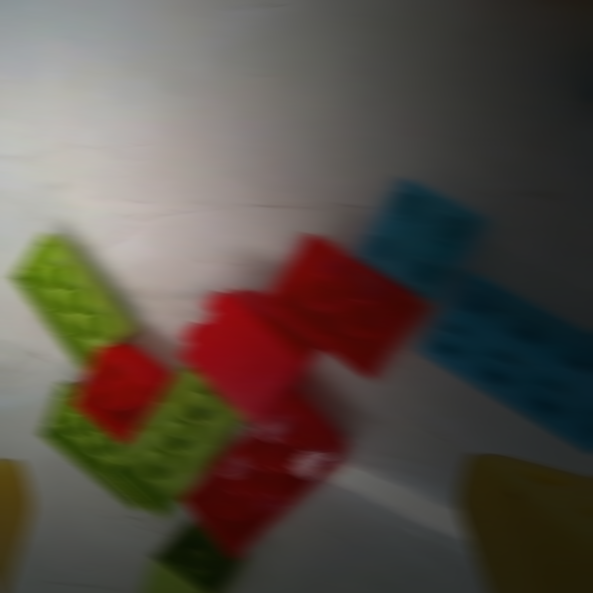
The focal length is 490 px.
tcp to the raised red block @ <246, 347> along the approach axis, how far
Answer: 8.1 centimetres.
